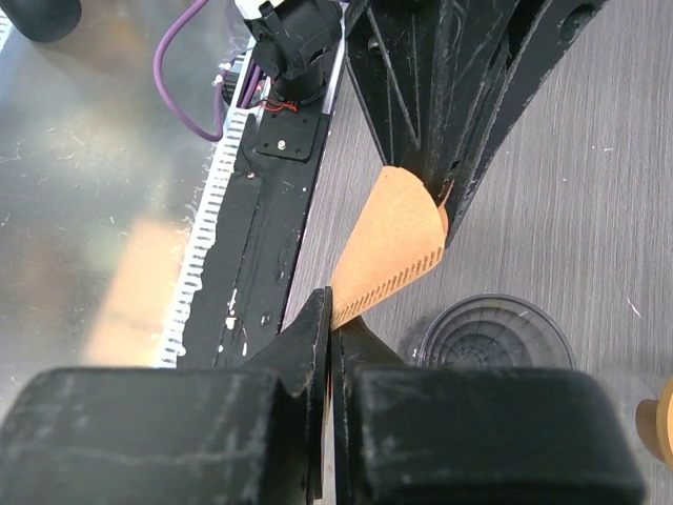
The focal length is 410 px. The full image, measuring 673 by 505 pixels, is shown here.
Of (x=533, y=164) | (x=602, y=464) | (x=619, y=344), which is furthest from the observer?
(x=533, y=164)

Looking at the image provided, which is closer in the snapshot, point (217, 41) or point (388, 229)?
point (388, 229)

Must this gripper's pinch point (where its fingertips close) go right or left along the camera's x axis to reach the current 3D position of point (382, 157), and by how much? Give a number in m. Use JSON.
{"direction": "right", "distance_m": 0.019}

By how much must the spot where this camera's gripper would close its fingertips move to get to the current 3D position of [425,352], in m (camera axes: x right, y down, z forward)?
(0.062, 0.051, 0.131)

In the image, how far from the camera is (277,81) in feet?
1.549

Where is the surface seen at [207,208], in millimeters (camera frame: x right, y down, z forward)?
(-156, -52, 493)

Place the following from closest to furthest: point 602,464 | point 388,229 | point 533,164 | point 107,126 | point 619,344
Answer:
1. point 602,464
2. point 388,229
3. point 619,344
4. point 533,164
5. point 107,126

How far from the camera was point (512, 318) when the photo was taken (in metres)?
0.299

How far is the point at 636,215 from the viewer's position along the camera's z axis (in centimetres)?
46.5

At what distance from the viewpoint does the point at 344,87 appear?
52.0cm

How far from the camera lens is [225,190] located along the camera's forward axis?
49.6 centimetres

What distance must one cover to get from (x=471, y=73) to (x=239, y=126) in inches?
17.76

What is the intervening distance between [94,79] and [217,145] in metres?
0.202

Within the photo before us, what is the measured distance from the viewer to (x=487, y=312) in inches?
11.92

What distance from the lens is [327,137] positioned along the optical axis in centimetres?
50.8

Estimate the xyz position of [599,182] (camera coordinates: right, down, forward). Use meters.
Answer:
(0.305, -0.081, 0.476)

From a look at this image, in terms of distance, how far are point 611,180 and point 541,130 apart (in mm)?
99

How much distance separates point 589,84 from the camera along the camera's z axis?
0.503 metres

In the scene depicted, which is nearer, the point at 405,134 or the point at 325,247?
the point at 405,134

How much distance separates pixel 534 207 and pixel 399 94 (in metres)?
0.403

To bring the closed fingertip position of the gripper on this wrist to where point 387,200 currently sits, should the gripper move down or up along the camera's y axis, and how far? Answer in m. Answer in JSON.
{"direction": "up", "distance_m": 0.034}

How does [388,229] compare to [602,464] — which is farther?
[388,229]

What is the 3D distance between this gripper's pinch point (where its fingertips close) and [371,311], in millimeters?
315

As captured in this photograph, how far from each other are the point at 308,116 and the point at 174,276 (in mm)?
250

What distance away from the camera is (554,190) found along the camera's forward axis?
47.6 centimetres

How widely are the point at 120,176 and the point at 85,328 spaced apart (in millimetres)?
187

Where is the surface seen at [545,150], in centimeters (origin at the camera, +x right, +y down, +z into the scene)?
(24.7, -12.1, 48.8)
